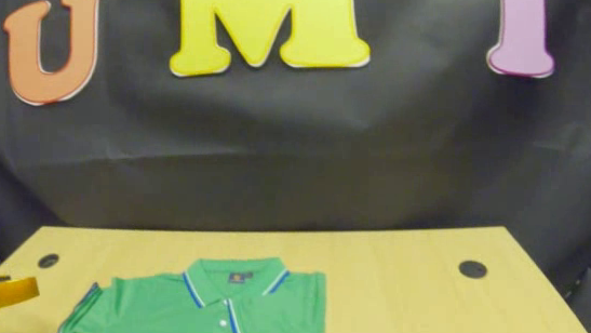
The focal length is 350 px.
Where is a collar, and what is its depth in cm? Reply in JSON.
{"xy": [219, 279], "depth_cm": 56.5}
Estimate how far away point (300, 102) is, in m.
0.572
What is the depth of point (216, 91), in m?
0.568
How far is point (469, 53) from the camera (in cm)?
50.0
